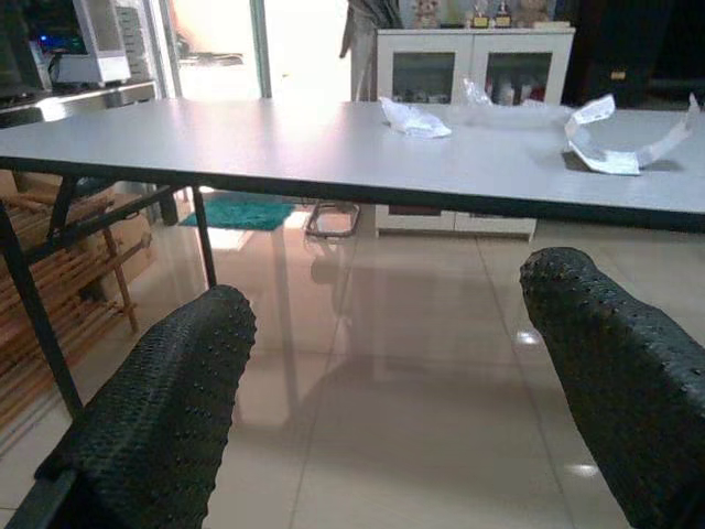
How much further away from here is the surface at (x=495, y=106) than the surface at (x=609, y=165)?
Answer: Approximately 23.8 centimeters.
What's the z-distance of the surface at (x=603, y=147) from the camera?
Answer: Approximately 62.3 centimeters.
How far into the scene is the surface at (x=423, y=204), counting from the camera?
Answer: Approximately 47.8 centimeters.
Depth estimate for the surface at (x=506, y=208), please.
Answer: Approximately 45.5 centimeters.
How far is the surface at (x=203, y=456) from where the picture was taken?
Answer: Approximately 7.2 centimeters.
